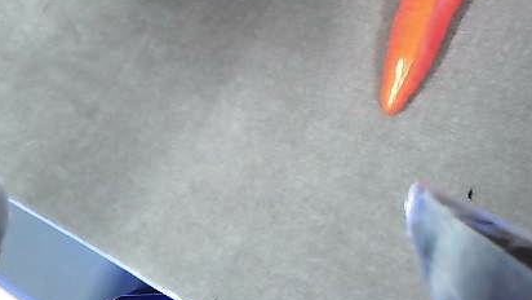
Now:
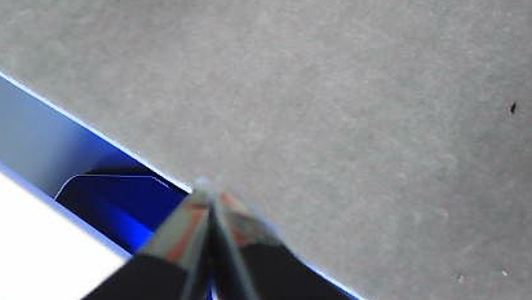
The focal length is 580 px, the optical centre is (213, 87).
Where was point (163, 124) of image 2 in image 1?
[150, 235]
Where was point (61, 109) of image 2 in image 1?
[60, 228]
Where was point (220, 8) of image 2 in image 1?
[196, 123]
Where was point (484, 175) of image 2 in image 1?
hidden
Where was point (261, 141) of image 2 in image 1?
[239, 244]
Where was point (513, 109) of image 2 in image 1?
[468, 194]
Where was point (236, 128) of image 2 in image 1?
[216, 233]
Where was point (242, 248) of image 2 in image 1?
on the gripper
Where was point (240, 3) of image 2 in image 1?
[214, 116]
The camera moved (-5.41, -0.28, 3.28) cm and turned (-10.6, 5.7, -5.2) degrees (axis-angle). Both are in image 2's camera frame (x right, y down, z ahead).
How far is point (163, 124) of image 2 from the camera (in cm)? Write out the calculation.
In image 1: (150, 235)
Lens distortion: small
With the camera's turn undone = (150, 235) rotated by (10.6, -5.7, 5.2) degrees = (85, 117)
Parallax in x = 85 − 163 = -78 px
Pixels from centre = 85 − 213 = -128 px
Depth = (focal length × move right − pixels from centre × move ahead) ÷ parallax = (580 × (-5.41) − (-128) × 3.28) ÷ (-78) = (-3137.8 − (-419.84)) ÷ (-78) = -2717.96 ÷ (-78) = 34.8 cm
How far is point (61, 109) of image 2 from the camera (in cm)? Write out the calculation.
In image 1: (60, 228)
Lens distortion: small
With the camera's turn undone = (60, 228) rotated by (10.6, -5.7, 5.2) degrees = (-6, 104)
Parallax in x = -6 − 61 = -67 px
Pixels from centre = -6 − 213 = -219 px
Depth = (focal length × move right − pixels from centre × move ahead) ÷ parallax = (580 × (-5.41) − (-219) × 3.28) ÷ (-67) = (-3137.8 − (-718.32)) ÷ (-67) = -2419.48 ÷ (-67) = 36.1 cm
